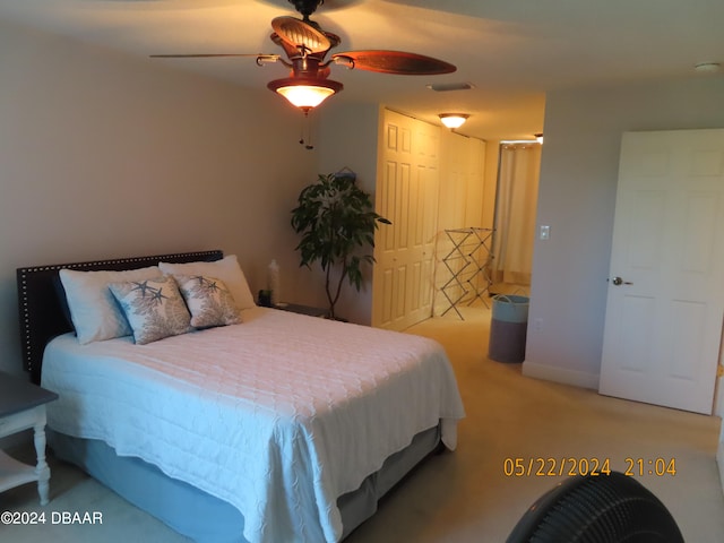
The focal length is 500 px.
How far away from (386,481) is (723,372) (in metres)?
2.57

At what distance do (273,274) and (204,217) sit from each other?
0.74 meters

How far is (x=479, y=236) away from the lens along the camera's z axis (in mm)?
7012

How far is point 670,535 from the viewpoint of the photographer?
19.9 inches

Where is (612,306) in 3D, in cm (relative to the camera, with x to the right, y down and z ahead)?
(180, 25, 361)

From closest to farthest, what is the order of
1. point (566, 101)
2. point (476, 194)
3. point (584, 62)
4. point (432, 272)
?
1. point (584, 62)
2. point (566, 101)
3. point (432, 272)
4. point (476, 194)

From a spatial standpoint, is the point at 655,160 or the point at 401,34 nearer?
the point at 401,34

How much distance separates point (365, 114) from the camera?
4480 millimetres

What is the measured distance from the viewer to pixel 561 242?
3.85 m

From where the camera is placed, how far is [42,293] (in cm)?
269

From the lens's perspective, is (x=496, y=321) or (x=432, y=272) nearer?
(x=496, y=321)

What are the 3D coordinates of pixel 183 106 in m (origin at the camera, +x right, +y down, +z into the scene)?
(-1.23, -1.14, 3.46)

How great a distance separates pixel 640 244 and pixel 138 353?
3.24m

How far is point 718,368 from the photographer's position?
3379mm

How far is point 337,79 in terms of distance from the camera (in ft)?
11.5

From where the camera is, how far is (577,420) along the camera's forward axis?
3264mm

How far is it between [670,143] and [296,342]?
2.76 meters

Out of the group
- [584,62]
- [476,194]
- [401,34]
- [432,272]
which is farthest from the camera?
[476,194]

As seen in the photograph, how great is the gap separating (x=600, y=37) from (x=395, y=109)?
2365 millimetres

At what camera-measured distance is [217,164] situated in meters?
3.76

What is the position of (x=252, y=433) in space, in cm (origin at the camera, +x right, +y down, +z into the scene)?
(-39, 58, 179)

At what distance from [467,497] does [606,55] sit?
247 cm

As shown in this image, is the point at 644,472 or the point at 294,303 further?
the point at 294,303
